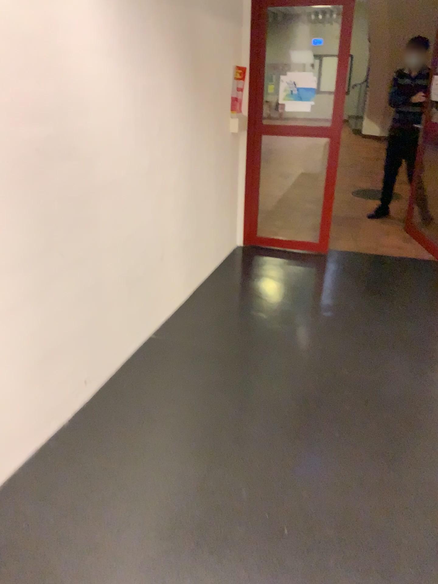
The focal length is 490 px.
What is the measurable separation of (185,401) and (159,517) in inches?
28.2

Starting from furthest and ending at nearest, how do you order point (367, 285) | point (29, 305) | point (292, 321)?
1. point (367, 285)
2. point (292, 321)
3. point (29, 305)

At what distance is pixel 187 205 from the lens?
333cm

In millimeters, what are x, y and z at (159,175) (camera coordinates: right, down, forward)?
(-342, -644, 2854)

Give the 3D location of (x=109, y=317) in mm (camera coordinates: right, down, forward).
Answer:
(-562, 163, 2525)

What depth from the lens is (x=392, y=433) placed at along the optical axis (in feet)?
7.34

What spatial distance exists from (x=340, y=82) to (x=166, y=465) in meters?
3.26

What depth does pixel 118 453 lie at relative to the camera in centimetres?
208

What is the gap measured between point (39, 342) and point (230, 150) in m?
2.67

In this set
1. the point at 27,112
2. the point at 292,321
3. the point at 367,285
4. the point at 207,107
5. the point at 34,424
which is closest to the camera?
the point at 27,112

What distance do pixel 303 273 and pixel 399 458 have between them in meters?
2.10

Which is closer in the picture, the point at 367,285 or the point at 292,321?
the point at 292,321

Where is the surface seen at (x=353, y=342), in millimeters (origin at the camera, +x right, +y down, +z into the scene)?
(838, 350, 3014)

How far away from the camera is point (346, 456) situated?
6.86 feet

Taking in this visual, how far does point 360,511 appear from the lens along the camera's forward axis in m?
1.81

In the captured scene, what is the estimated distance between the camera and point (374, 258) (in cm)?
436

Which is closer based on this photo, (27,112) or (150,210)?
(27,112)

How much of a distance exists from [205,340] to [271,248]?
1.73 meters

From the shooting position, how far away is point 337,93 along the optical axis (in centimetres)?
392

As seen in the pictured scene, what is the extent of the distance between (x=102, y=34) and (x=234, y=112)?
6.81 feet

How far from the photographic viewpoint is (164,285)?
10.4ft

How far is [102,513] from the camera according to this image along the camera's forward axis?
1.77 meters

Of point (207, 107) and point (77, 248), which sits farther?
point (207, 107)
